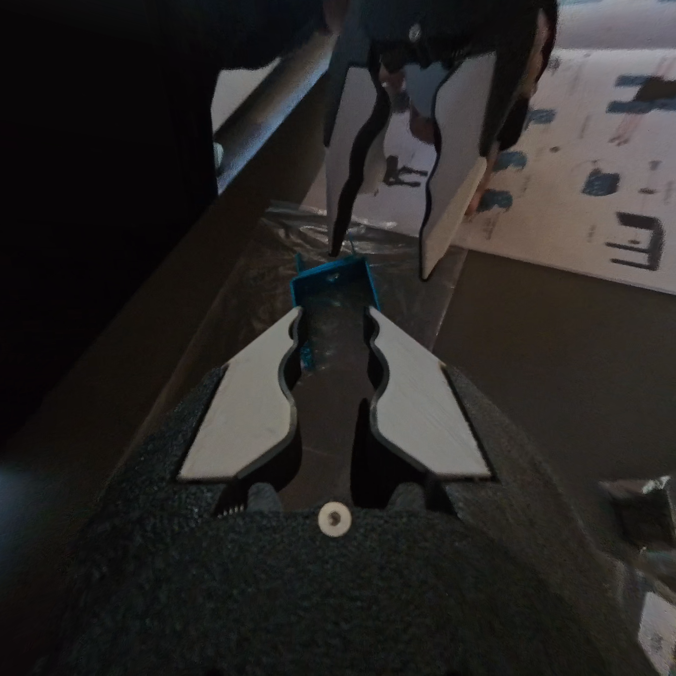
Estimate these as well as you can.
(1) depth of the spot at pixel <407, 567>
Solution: 4.5 cm.
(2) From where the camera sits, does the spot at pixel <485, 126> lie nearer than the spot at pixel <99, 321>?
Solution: Yes.
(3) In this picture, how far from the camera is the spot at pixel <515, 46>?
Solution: 12.1 cm.
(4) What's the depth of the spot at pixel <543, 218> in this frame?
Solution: 20.2 cm.
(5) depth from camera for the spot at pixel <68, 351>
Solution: 24.5 cm.
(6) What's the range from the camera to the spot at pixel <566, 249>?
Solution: 19.1 cm.
